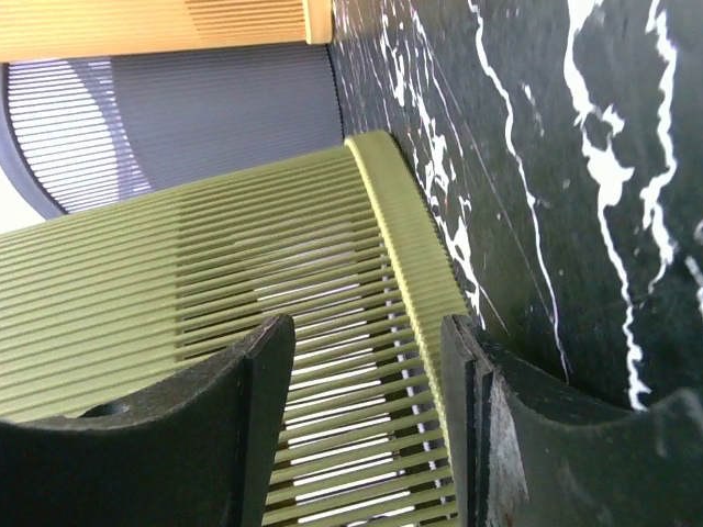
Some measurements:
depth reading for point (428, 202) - 7.7 in
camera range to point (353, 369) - 6.3 in
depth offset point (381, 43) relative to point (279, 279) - 1.3 in
